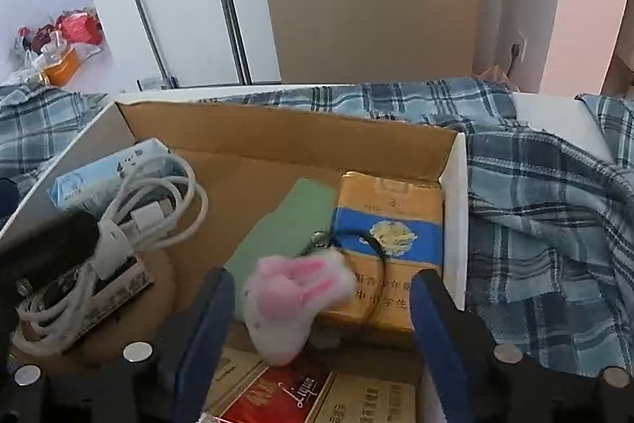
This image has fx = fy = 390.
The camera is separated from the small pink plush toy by 146 millimeters.
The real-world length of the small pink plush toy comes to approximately 49 millimeters.
